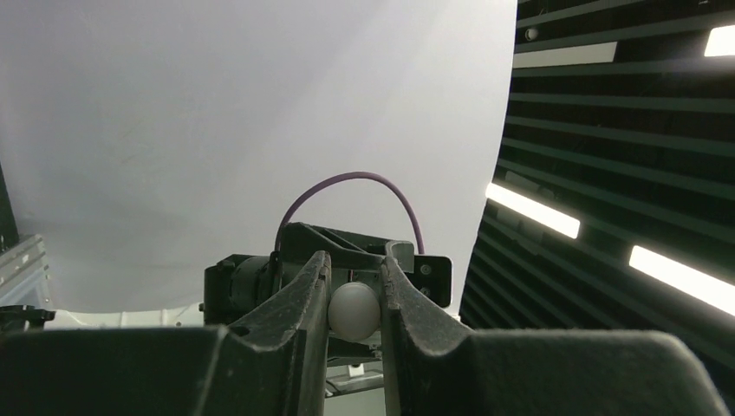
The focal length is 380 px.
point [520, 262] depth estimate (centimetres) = 270.7
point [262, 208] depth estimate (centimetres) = 78.6
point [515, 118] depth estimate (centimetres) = 275.7
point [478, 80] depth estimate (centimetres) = 80.2
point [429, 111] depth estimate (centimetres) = 79.8
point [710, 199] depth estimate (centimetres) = 158.0
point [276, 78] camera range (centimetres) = 71.5
